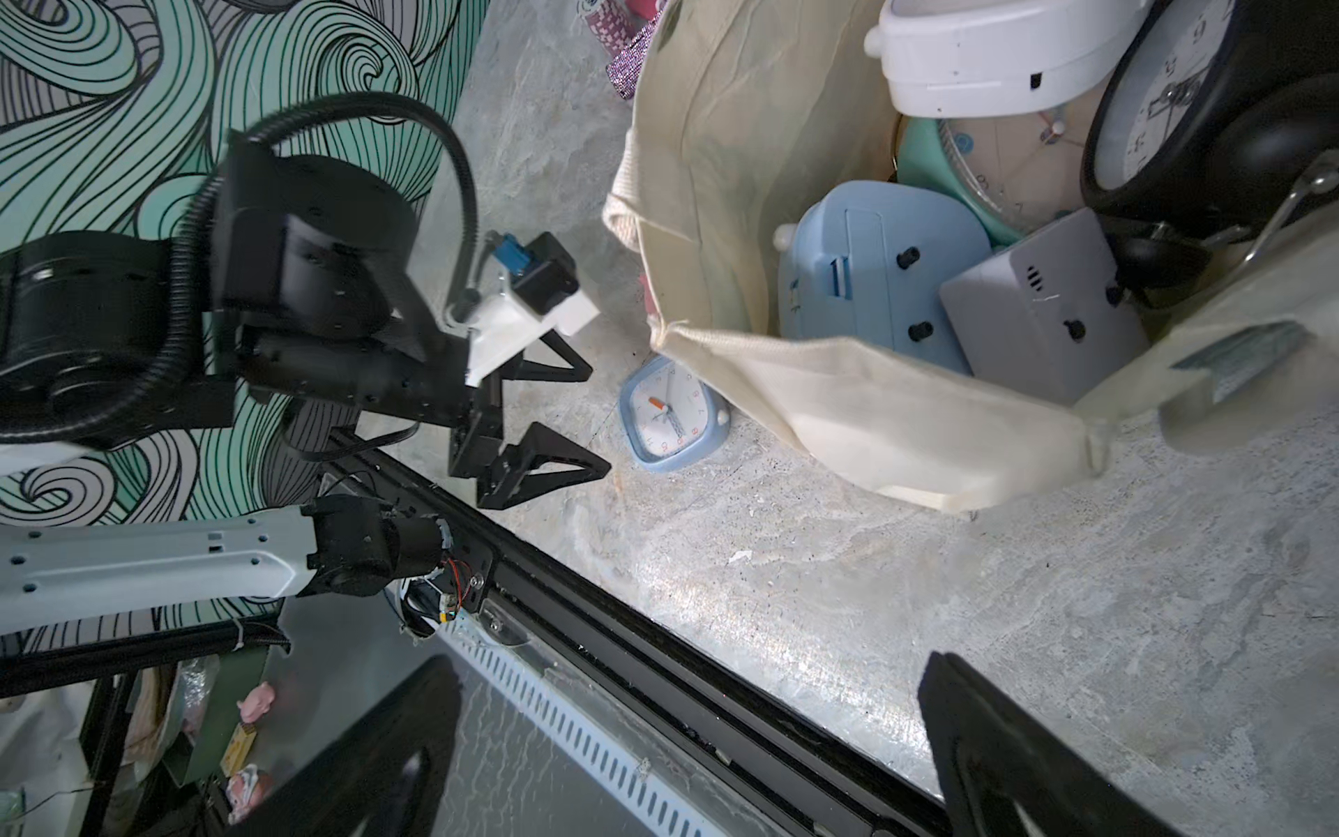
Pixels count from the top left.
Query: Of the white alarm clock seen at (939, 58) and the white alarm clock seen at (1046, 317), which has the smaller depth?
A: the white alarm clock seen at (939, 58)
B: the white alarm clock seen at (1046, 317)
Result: B
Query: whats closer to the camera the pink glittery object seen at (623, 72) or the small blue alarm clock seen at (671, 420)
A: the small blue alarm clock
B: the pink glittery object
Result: A
